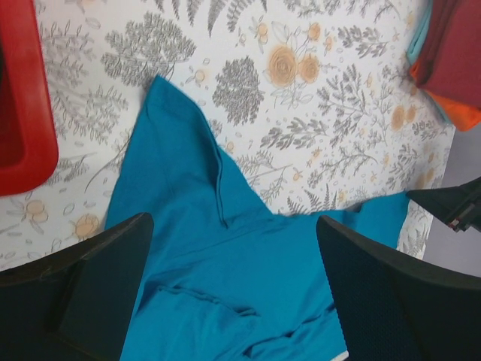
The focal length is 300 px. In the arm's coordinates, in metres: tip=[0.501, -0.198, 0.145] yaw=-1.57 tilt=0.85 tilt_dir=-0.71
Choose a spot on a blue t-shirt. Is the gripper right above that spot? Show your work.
Blue t-shirt: at (234, 289)
Where the gripper would land: (144, 172)
Error right in the image: about 0.096 m
Error up in the image: about -0.151 m
Image right, in the arm's axes = (cos(yaw), sin(yaw)) = (cos(-1.57), sin(-1.57)) = (0.001, -1.000)
Image up, in the arm's axes = (-sin(yaw), cos(yaw)) = (1.000, 0.001)
Move = error right * image right + error up * image up = 0.096 * (0.001, -1.000) + (-0.151) * (1.000, 0.001) = (-0.151, -0.096) m
Target = tip + move = (0.501, -0.198) + (-0.151, -0.096) = (0.350, -0.294) m
Length of the move = sqrt((-0.151)^2 + (-0.096)^2) = 0.179 m
Lined up (within 0.02 m)? 0.179 >= 0.02, so no
